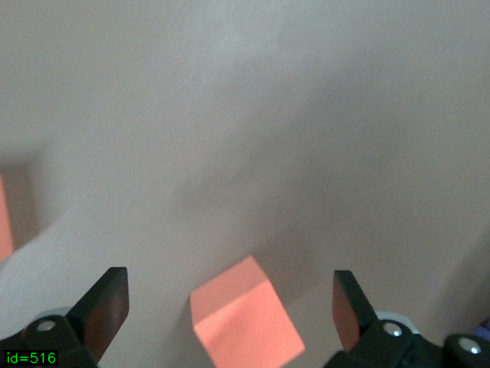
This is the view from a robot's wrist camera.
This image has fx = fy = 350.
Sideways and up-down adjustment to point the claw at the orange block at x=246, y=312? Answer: Right: 5 mm, down: 52 mm
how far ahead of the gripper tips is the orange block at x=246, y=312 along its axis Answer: 71 mm
